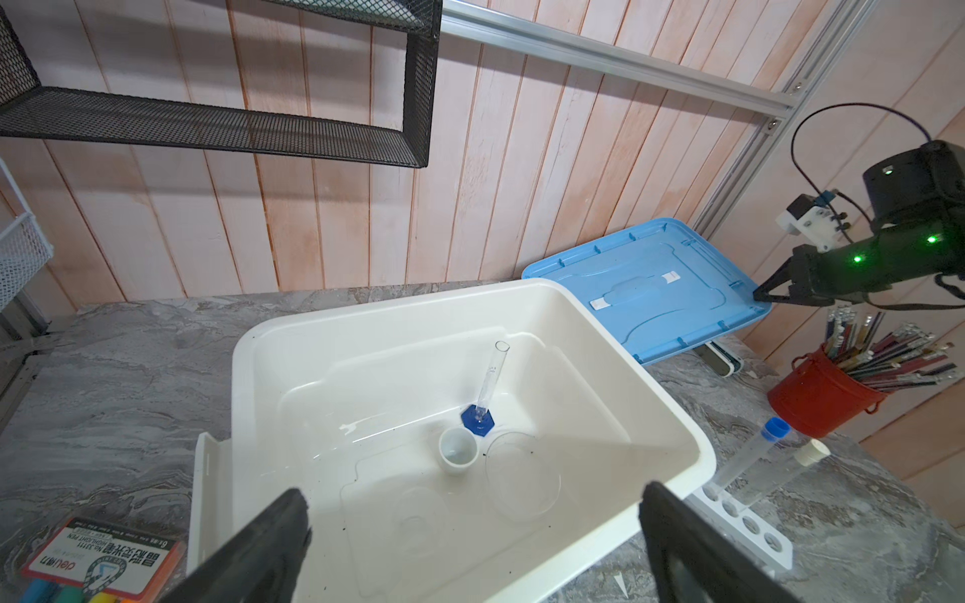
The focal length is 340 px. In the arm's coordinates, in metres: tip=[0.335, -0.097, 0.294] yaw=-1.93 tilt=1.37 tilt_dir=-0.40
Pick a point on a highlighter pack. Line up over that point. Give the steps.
Highlighter pack: pixel (104, 558)
Where the gripper would land: below the image
Offset right in the image ≈ -0.250 m
Offset up in the image ≈ 0.057 m
Image right, in the arm's axes = (cos(yaw), sin(yaw)) = (cos(-1.93), sin(-1.93)) = (-0.352, -0.936)
Image up, in the arm's axes = (-sin(yaw), cos(yaw)) = (0.936, -0.352)
Move = offset right × image right + offset up × image up = -0.250 × (-0.352, -0.936) + 0.057 × (0.936, -0.352) = (0.141, 0.214) m
Target = tip + move = (0.335, -0.097) + (0.141, 0.214) = (0.476, 0.117) m
Length of the move = √(0.141² + 0.214²) = 0.256 m
Lined up already (within 0.02 m)? 0.256 ≥ 0.02, so no
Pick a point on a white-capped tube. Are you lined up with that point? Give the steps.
White-capped tube: pixel (812, 453)
Where the gripper would land: below the image
Offset right in the image ≈ 0.339 m
Offset up in the image ≈ 0.119 m
Image right, in the arm's axes = (cos(yaw), sin(yaw)) = (cos(-1.93), sin(-1.93)) = (-0.352, -0.936)
Image up, in the arm's axes = (-sin(yaw), cos(yaw)) = (0.936, -0.352)
Move = offset right × image right + offset up × image up = 0.339 × (-0.352, -0.936) + 0.119 × (0.936, -0.352) = (-0.008, -0.359) m
Target = tip + move = (0.335, -0.097) + (-0.008, -0.359) = (0.327, -0.456) m
Length of the move = √((-0.008)² + (-0.359)²) = 0.359 m
Lined up (within 0.02 m)? 0.359 ≥ 0.02, so no
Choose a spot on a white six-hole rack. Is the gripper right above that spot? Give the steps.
White six-hole rack: pixel (747, 521)
Where the gripper would land: below the image
Offset right in the image ≈ 0.358 m
Offset up in the image ≈ 0.112 m
Image right, in the arm's axes = (cos(yaw), sin(yaw)) = (cos(-1.93), sin(-1.93)) = (-0.352, -0.936)
Image up, in the arm's axes = (-sin(yaw), cos(yaw)) = (0.936, -0.352)
Move = offset right × image right + offset up × image up = 0.358 × (-0.352, -0.936) + 0.112 × (0.936, -0.352) = (-0.021, -0.375) m
Target = tip + move = (0.335, -0.097) + (-0.021, -0.375) = (0.314, -0.472) m
Length of the move = √((-0.021)² + (-0.375)²) = 0.376 m
Lined up (within 0.02 m)? 0.376 ≥ 0.02, so no
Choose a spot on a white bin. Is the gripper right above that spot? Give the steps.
White bin: pixel (366, 313)
Where the gripper would land: below the image
Offset right in the image ≈ -0.075 m
Offset up in the image ≈ 0.197 m
Image right, in the arm's axes = (cos(yaw), sin(yaw)) = (cos(-1.93), sin(-1.93)) = (-0.352, -0.936)
Image up, in the arm's axes = (-sin(yaw), cos(yaw)) = (0.936, -0.352)
Move = offset right × image right + offset up × image up = -0.075 × (-0.352, -0.936) + 0.197 × (0.936, -0.352) = (0.211, 0.001) m
Target = tip + move = (0.335, -0.097) + (0.211, 0.001) = (0.546, -0.096) m
Length of the move = √(0.211² + 0.001²) = 0.211 m
Lined up (within 0.02 m)? 0.211 ≥ 0.02, so no
